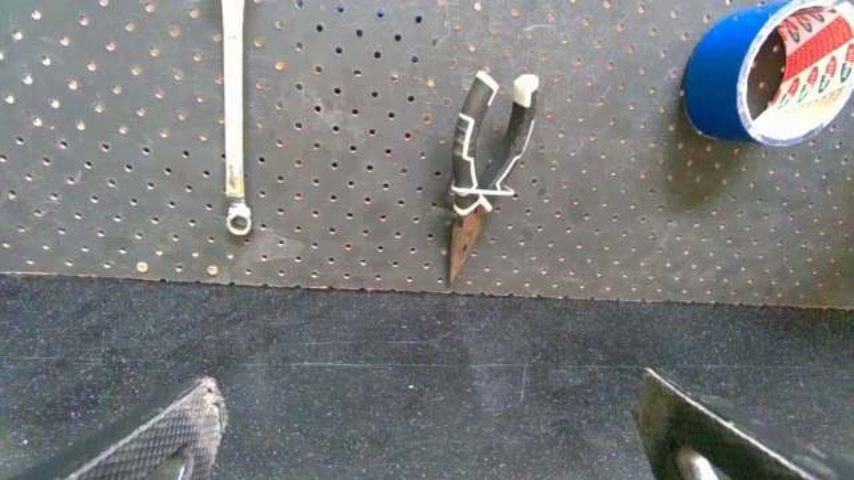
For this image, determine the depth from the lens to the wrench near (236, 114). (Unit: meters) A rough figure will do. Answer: 0.30m
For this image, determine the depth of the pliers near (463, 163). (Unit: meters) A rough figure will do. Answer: 0.29m
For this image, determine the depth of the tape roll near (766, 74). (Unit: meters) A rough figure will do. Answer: 0.33m
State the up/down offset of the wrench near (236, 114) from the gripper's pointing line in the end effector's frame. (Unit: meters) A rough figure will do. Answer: 0.02m up
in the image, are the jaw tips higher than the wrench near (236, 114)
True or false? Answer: false
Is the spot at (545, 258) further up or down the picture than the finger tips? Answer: up
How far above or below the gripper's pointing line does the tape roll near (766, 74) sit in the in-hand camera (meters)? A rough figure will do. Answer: 0.04m up
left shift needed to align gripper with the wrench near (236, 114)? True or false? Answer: true
